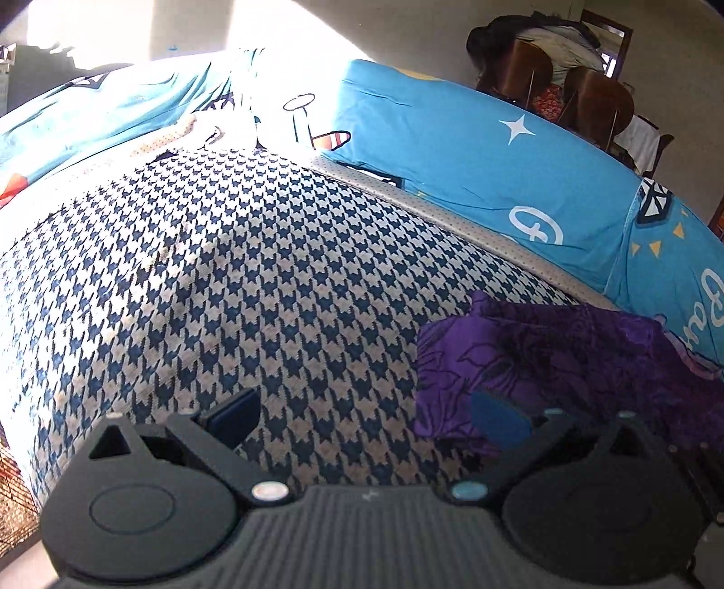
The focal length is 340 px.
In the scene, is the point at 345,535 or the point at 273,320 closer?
the point at 345,535

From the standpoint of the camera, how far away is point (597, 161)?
320mm

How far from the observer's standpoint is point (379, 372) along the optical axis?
0.836ft

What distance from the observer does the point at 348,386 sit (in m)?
0.242

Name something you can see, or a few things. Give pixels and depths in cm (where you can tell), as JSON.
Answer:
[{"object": "purple garment", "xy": [565, 362]}, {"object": "bare houndstooth bedcover", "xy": [226, 272], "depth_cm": 29.7}, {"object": "bright blue quilt", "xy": [475, 159], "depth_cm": 39.3}]

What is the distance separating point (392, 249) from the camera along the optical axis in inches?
14.08

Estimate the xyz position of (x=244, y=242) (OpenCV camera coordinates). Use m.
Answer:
(-0.129, -0.072, 0.326)

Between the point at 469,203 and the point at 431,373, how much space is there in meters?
0.273

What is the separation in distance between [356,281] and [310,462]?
6.87 inches

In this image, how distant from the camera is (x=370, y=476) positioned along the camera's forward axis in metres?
0.197

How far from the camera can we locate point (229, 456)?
0.070 metres

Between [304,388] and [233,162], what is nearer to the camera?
[304,388]

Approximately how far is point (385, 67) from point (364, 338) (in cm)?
42.1

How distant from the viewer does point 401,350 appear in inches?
10.70

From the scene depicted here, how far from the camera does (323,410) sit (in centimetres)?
22.5

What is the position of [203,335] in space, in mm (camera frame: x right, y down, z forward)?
(-129, 17, 240)

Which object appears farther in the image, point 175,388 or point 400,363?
point 400,363

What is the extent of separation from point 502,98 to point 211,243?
1.699m
